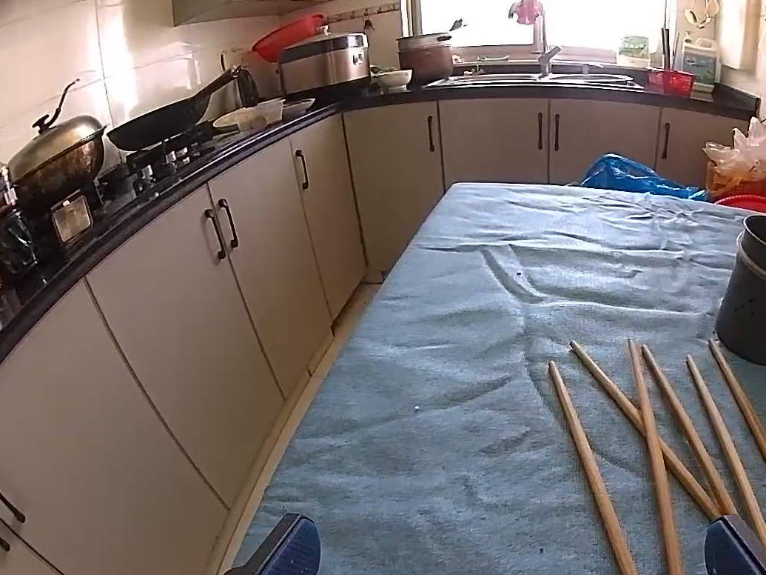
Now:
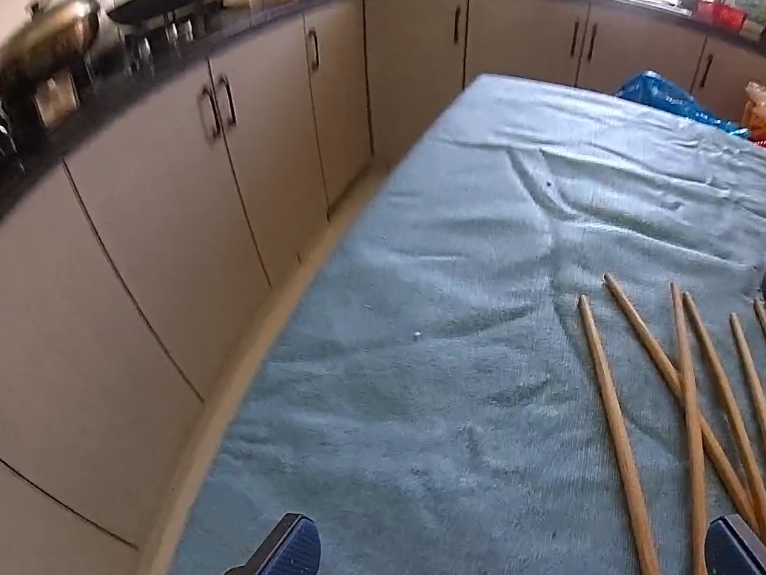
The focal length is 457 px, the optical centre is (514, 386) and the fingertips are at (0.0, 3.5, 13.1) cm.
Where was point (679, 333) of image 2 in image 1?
[638, 380]
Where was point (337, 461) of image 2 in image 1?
[358, 509]
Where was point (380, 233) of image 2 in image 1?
[380, 331]
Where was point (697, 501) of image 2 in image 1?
[664, 512]
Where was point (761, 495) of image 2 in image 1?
[726, 500]
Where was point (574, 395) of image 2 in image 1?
[551, 441]
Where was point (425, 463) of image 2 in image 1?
[429, 504]
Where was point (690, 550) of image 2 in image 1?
[664, 552]
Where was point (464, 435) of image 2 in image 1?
[460, 481]
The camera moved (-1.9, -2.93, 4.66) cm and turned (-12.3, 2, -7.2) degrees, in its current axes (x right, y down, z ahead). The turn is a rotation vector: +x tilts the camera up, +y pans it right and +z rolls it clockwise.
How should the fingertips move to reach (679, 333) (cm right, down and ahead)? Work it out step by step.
Match in image 1: (638, 380)
Lens distortion: too large to triangulate
Depth ≈ 25.9 cm
Right of the camera ≈ 9.9 cm
Down from the camera ≈ -3.1 cm
From the fingertips = (right, down, depth) − fingertips = (9.9, -3.1, 25.9) − (0.0, 3.5, 13.1) = (9.9, -6.6, 12.8) cm
Between the fingers? no
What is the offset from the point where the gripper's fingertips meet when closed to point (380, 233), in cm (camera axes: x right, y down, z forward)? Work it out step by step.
Match in image 1: (380, 331)
Lens distortion: too large to triangulate
Depth ≈ 29.0 cm
Right of the camera ≈ -9.1 cm
Down from the camera ≈ -10.4 cm
From the fingertips = (right, down, depth) − fingertips = (-9.1, -10.4, 29.0) − (0.0, 3.5, 13.1) = (-9.1, -13.9, 15.9) cm
Between the fingers? no
